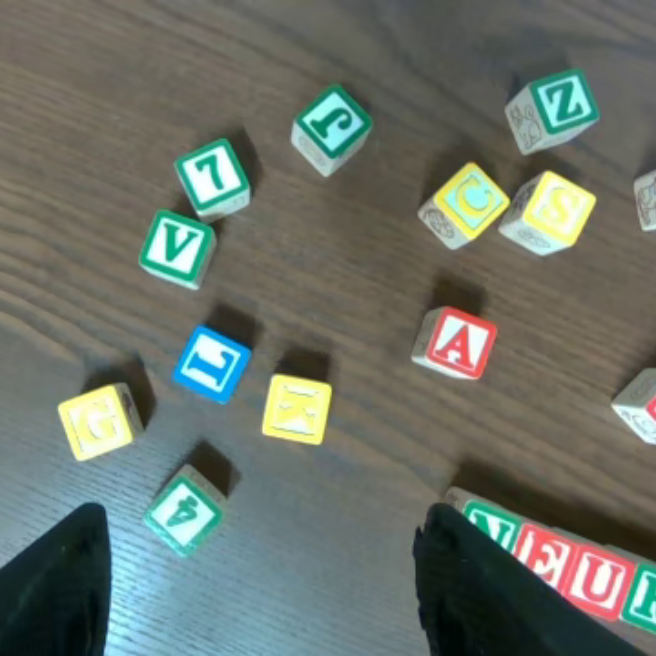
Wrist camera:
The red-lettered wooden cube seen at 456,338 is on the left or the right of the end effector?
a: right
b: left
=> a
For alignment with the yellow cube seen at 294,412, what lateral step should the arm take?
=> Right: 1.8 centimetres
how much to nudge the hand left or right for the yellow-topped cube seen at 467,203
a: left: 10.5 centimetres
b: right: 10.5 centimetres
=> b
How far should I advance the hand so its fingertips are level with the yellow cube seen at 294,412?
a: 17.4 centimetres
b: 5.2 centimetres
c: 11.6 centimetres
d: 7.8 centimetres
=> a
